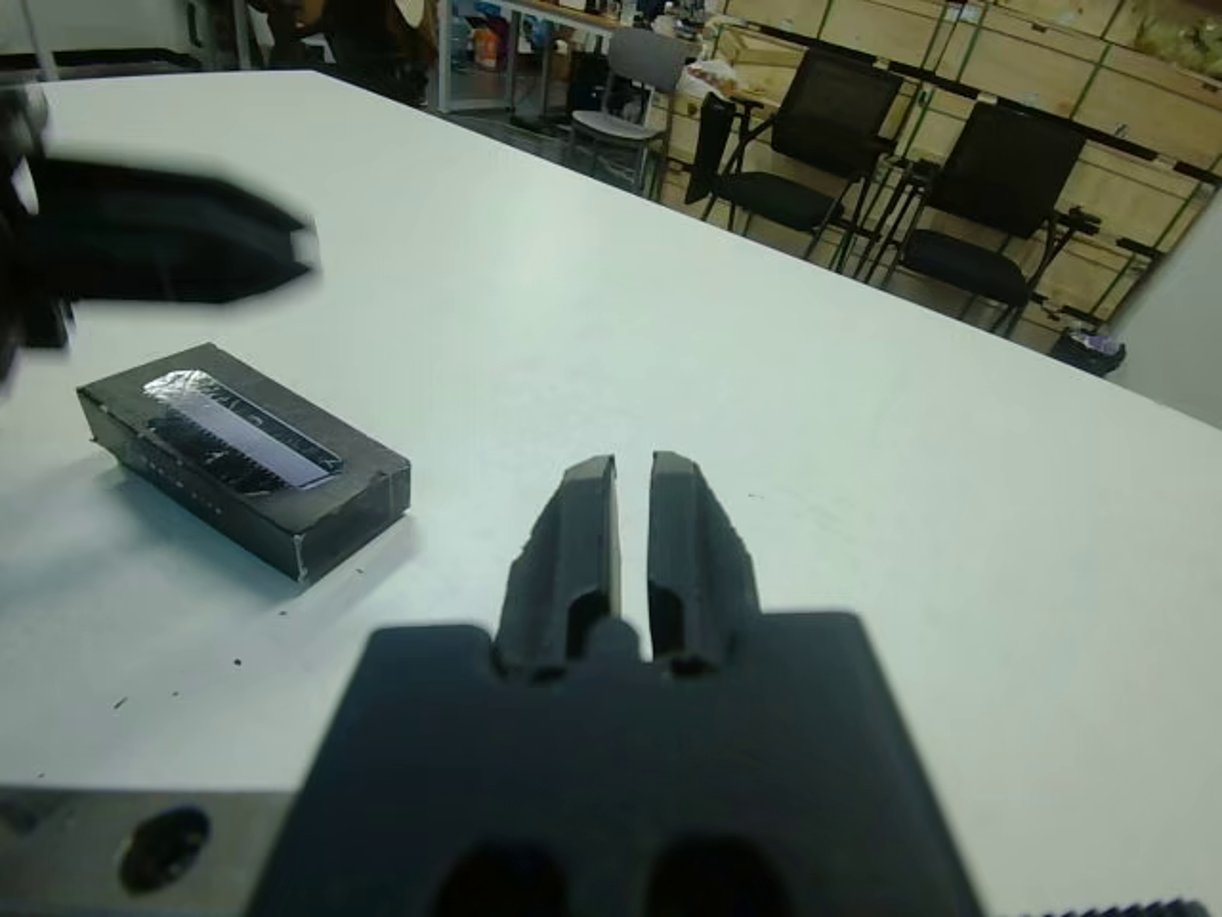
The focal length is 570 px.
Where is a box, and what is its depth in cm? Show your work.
Location: (256, 459)
Opposite edges: (109, 376), (375, 534)
Apparent size = √((375 - 109)² + (534 - 376)²) = 309 px
Physical size ≈ 11.9 cm
Depth = focal length × physical size / apparent size = 570 × 11.9 / 309 = 22.0 cm
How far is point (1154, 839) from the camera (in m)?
0.197
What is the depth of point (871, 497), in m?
0.315
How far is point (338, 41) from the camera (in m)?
2.056
